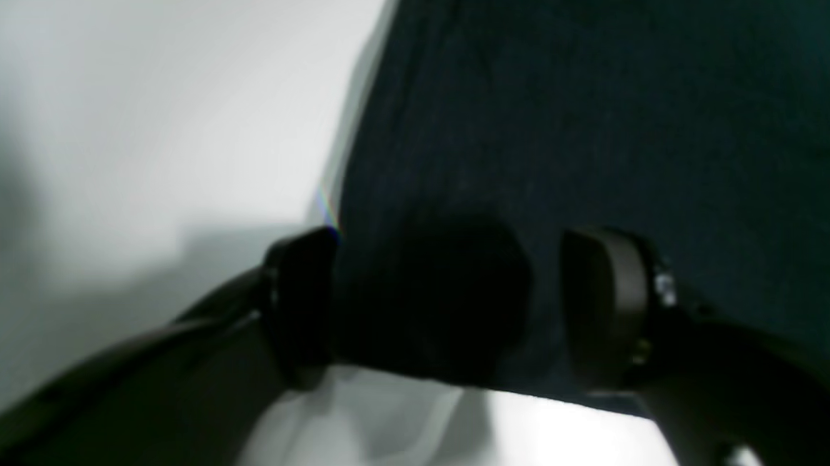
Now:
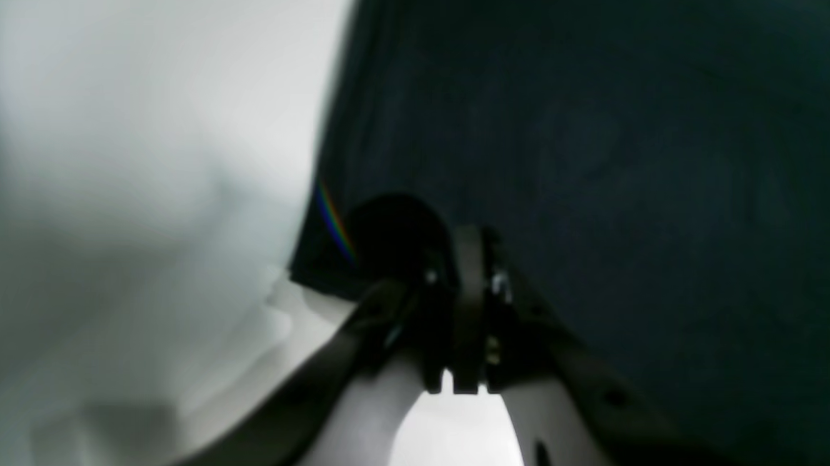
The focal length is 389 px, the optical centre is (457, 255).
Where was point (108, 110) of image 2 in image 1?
out of view
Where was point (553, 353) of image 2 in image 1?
on the gripper
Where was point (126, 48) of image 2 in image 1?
out of view
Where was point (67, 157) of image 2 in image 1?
out of view
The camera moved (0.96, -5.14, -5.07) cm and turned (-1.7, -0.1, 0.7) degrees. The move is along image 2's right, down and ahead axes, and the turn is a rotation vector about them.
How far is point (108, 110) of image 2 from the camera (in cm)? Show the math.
In image 1: out of view, so can't triangulate
Depth ≈ 15.9 cm
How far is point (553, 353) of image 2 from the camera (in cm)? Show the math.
In image 1: it moves with the camera, so can't triangulate
Depth ≈ 7.2 cm
